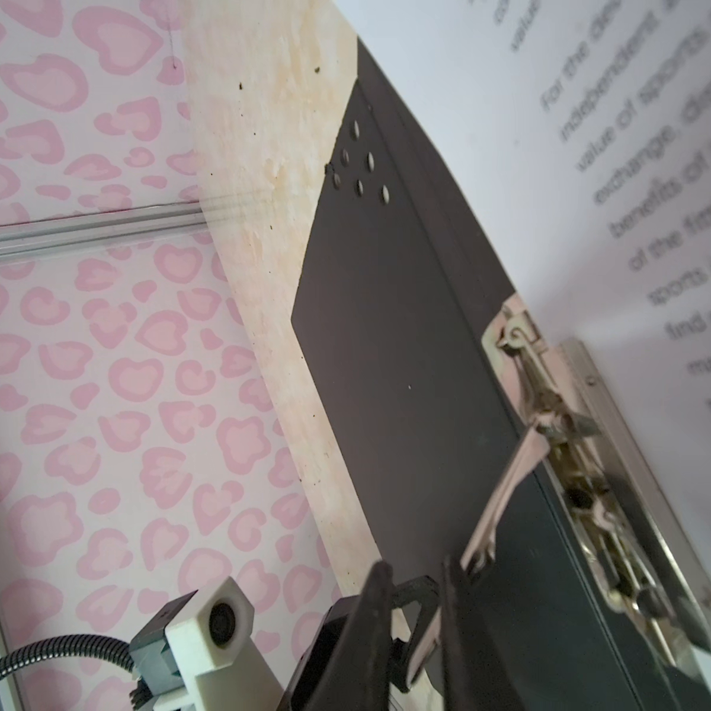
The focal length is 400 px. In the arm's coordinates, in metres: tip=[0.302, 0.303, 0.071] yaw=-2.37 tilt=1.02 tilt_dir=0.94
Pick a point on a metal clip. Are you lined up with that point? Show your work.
Metal clip: pixel (579, 461)
Going straight down, the gripper lands at: (547, 489)
Gap right in the picture ≈ 0.006 m
Gap up in the picture ≈ 0.018 m
Picture right, in the arm's axes = (cos(yaw), sin(yaw)) = (cos(-2.37), sin(-2.37)) = (-0.717, -0.697)
Picture up, in the arm's axes = (-sin(yaw), cos(yaw)) = (0.697, -0.717)
Move = gap right · picture right + gap up · picture up = 0.006 · (-0.717, -0.697) + 0.018 · (0.697, -0.717) = (0.008, -0.017) m
New position = tip + move = (0.302, 0.303) + (0.008, -0.017) = (0.310, 0.286) m
Distance to move = √(0.008² + (-0.017)²) = 0.019 m
Lined up (within 0.02 m)? 0.019 < 0.02, so yes
